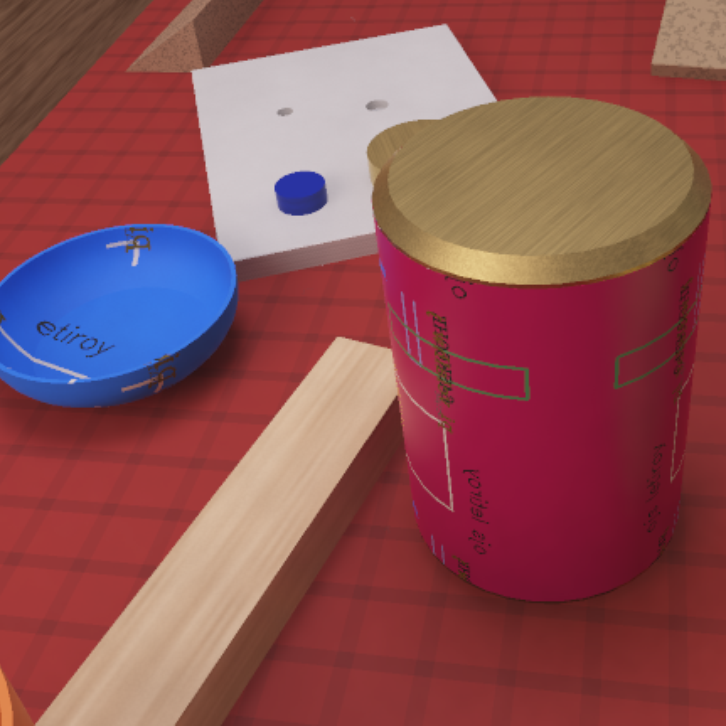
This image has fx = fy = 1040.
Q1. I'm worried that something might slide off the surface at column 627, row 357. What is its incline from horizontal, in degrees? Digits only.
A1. 90

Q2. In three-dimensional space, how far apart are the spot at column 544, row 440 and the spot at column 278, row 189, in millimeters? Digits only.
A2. 212

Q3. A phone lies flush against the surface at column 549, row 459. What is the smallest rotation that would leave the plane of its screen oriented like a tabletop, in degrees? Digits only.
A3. 90

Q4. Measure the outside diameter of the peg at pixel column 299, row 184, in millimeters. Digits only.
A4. 20

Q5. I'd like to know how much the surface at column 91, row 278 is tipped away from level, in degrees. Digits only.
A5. 49

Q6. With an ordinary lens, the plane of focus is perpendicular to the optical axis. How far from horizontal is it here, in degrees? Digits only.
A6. 49

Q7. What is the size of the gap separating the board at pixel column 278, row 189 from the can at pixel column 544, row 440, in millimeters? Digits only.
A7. 100

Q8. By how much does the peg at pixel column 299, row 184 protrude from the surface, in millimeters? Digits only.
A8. 8

